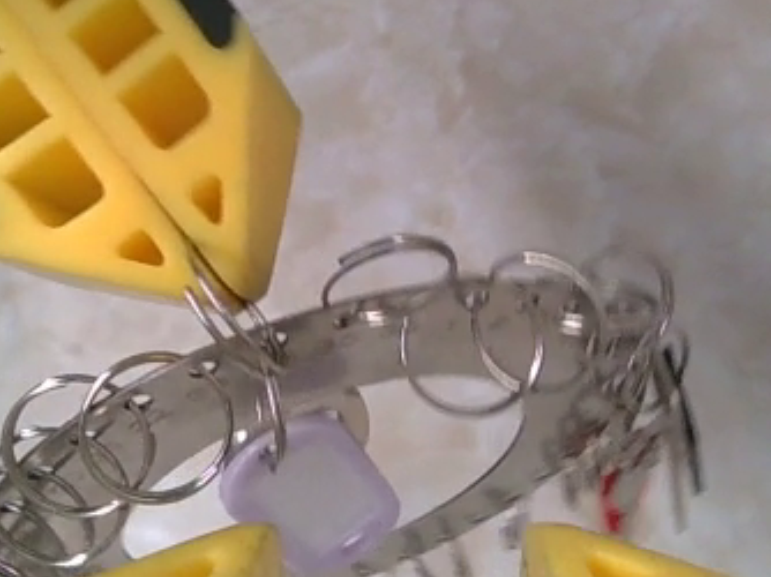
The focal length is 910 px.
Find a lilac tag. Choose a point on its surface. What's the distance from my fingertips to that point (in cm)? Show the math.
Where the fingertips would meet: pixel (403, 569), depth ≈ 9.3 cm
Lilac tag: pixel (328, 499), depth ≈ 13.7 cm
Ahead = object depth - fingertip depth = 13.7 - 9.3 = 4.4 cm
Right of the fingertips ≈ -1.1 cm
Down from the fingertips ≈ 0.6 cm
Total distance = sqrt(ahead^2 + right^2 + down^2) = sqrt(4.4^2 + (-1.1)^2 + 0.6^2) = 4.6 cm
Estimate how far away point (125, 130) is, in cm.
12.5
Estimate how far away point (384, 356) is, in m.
0.142
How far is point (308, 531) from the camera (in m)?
0.137
